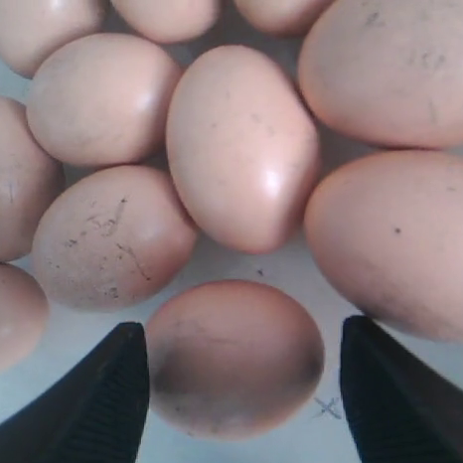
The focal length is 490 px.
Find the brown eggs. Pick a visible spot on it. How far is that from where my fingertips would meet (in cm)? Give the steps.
Where the fingertips would meet: at (243, 356), depth ≈ 12.0 cm
Brown eggs: at (232, 363), depth ≈ 11.2 cm
Ahead = object depth - fingertip depth = 11.2 - 12.0 = -0.8 cm
Right of the fingertips ≈ -0.2 cm
Down from the fingertips ≈ -0.1 cm
Distance = sqrt(ahead^2 + right^2 + down^2) = sqrt((-0.8)^2 + (-0.2)^2 + (-0.1)^2) = 0.8 cm
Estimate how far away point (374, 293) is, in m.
0.103
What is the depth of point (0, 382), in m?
0.216
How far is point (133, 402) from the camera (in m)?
0.104
